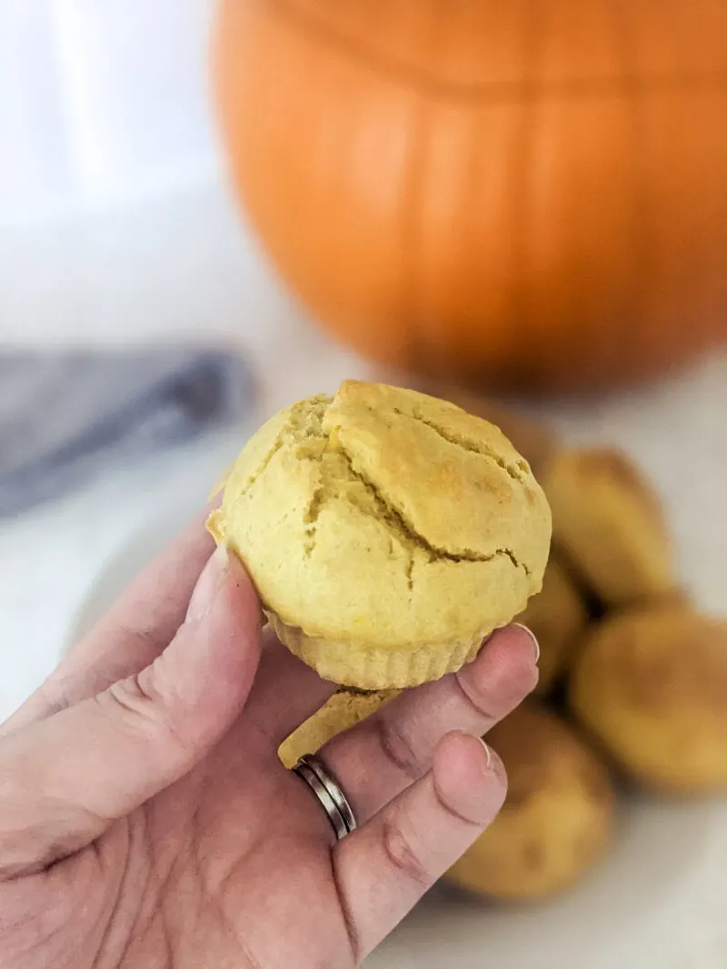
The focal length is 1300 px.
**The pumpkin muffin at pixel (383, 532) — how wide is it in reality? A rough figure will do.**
Approximately 0.06 m.

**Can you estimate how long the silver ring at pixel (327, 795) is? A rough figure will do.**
Approximately 0.02 m.

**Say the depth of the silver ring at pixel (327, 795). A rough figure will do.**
Approximately 0.29 m.

